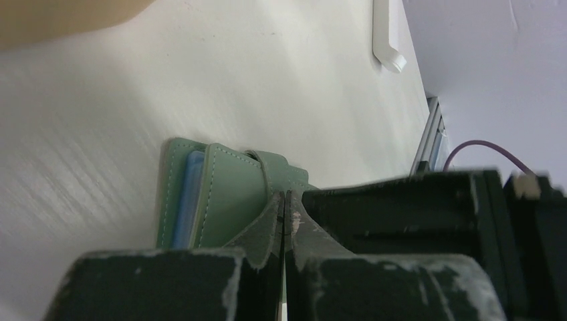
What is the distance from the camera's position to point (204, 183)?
0.401 feet

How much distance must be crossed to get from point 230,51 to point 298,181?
0.085 m

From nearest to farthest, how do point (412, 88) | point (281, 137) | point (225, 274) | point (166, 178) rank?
point (225, 274) < point (166, 178) < point (281, 137) < point (412, 88)

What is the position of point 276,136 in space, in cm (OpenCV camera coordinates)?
(-0.7, -1.6, 18.4)

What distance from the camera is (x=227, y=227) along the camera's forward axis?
0.128m

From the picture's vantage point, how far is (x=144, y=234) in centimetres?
11.6

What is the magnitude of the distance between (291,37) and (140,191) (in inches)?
5.82

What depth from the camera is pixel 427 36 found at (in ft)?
1.727

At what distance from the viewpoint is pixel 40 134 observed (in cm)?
9.3

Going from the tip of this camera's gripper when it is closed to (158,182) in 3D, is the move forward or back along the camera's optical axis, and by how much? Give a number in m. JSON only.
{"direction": "back", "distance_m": 0.027}

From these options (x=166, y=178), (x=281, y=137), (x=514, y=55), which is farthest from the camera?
(x=514, y=55)

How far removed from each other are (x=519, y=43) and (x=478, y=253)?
1.751 feet

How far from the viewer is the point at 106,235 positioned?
0.105 m

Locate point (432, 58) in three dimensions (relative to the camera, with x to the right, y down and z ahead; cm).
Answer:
(27.3, -19.5, 54.3)

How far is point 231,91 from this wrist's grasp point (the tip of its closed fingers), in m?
0.064

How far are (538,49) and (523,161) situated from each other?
222 millimetres

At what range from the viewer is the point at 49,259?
3.62 inches

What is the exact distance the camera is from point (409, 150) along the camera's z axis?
404mm

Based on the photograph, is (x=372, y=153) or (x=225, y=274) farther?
(x=372, y=153)

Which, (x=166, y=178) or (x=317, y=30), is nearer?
(x=166, y=178)

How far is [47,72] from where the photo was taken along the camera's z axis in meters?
0.095

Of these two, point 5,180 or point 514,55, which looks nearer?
point 5,180

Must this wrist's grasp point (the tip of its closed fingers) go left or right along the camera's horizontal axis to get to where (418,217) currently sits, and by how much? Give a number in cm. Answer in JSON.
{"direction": "right", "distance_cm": 5.5}

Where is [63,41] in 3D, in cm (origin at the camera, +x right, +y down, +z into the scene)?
(-7.8, -4.2, 10.0)

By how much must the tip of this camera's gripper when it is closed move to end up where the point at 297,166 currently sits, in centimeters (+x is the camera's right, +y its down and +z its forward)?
(0.9, -1.5, 5.0)

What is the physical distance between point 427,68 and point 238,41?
507mm

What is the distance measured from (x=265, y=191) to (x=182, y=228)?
1.68 inches
